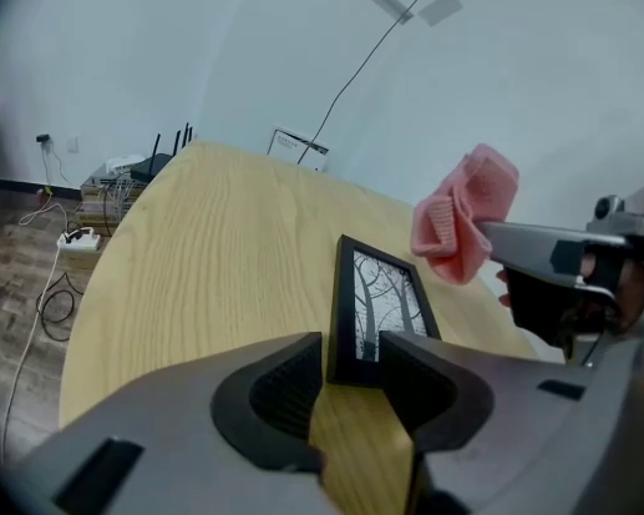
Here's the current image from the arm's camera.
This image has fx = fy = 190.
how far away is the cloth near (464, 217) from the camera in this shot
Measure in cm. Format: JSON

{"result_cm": 10.0}

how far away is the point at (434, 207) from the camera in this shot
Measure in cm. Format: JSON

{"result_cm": 11.5}

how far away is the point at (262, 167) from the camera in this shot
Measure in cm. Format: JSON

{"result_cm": 28.6}

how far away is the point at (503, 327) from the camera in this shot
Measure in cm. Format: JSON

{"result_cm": 25.1}

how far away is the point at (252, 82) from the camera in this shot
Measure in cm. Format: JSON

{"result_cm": 58.1}

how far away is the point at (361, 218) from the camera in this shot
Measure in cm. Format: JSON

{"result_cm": 30.6}

